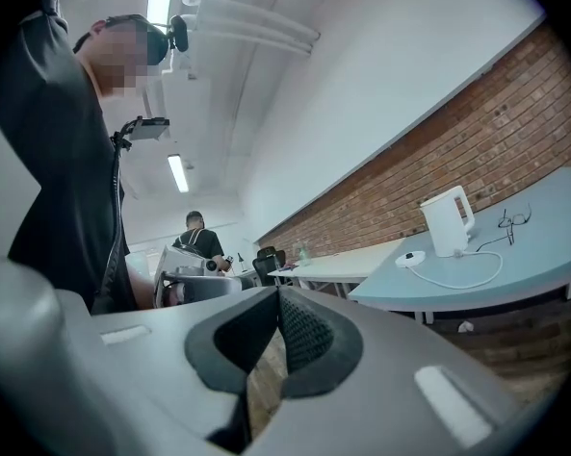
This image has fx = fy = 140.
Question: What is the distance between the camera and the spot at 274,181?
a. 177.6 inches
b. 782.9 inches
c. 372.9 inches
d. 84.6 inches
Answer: d. 84.6 inches

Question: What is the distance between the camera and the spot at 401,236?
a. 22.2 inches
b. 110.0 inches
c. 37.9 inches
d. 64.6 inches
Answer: c. 37.9 inches

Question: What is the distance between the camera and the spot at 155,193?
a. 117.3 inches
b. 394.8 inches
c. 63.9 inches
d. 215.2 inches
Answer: a. 117.3 inches

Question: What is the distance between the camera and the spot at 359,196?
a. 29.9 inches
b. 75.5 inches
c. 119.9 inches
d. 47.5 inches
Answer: d. 47.5 inches

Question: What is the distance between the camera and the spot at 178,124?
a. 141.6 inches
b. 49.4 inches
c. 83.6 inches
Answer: b. 49.4 inches

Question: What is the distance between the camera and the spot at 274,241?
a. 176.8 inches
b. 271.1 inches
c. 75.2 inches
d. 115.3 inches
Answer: d. 115.3 inches

